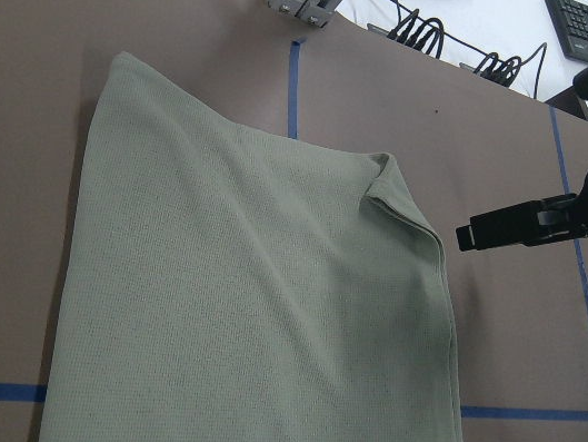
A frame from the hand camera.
Quick one: depth of the point at <487, 237>? Roughly is fine. Tell me briefly.
=> That's 0.45 m.
Quick one: depth of the point at <422, 327>? Roughly is fine. Tell me briefly.
=> That's 0.47 m.
Quick one: depth of the point at <402, 439>? Roughly is fine. Tell me briefly.
=> That's 0.43 m.
Quick one: depth of the point at <456, 441>? Roughly is fine. Tell me briefly.
=> That's 0.45 m.
Quick one: depth of the point at <388, 53>? Roughly is fine. Tell me briefly.
=> That's 0.59 m.
